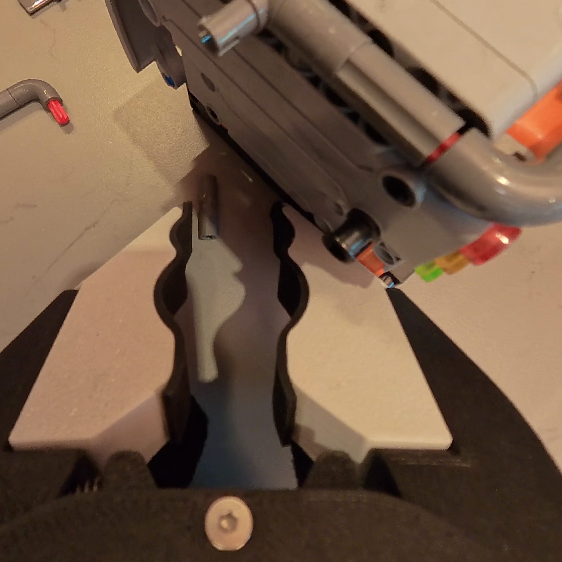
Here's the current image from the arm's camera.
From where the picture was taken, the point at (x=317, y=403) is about 7.2cm away.
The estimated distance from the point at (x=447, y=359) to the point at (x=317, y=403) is 2.8cm.
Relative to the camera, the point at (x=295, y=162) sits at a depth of 8.7cm.
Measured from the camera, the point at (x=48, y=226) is 14.5cm away.
